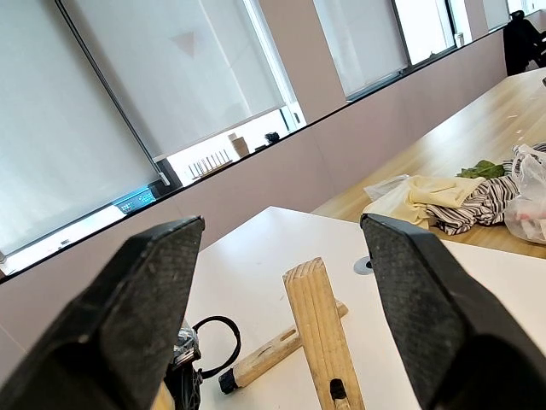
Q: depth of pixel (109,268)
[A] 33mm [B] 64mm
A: B
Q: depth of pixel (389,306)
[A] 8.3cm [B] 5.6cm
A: A
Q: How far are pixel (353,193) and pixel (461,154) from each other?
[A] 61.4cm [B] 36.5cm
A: B
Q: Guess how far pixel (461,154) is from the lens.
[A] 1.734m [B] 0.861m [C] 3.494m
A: B
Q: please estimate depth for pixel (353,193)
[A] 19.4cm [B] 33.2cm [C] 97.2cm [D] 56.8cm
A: C
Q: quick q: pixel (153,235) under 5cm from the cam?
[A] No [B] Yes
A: A
